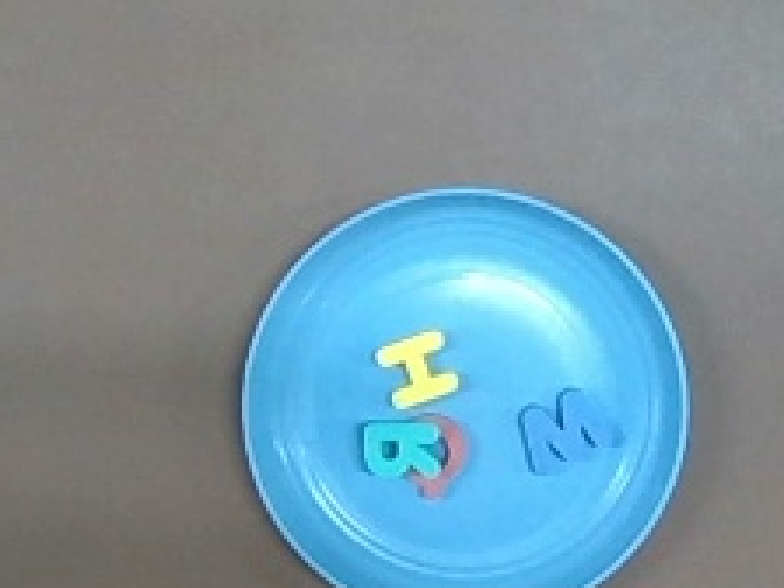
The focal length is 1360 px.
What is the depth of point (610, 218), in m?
0.611
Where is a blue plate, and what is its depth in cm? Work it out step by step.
Location: (463, 372)
Endpoints: (243, 407), (687, 407)
Apparent size = 687 - 243 = 444 px
Real size ≈ 19.8 cm
Depth = focal length · real size / apparent size = 1360 · 19.8 / 444 = 60.6 cm
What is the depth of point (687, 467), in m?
0.625
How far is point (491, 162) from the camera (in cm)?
60.8
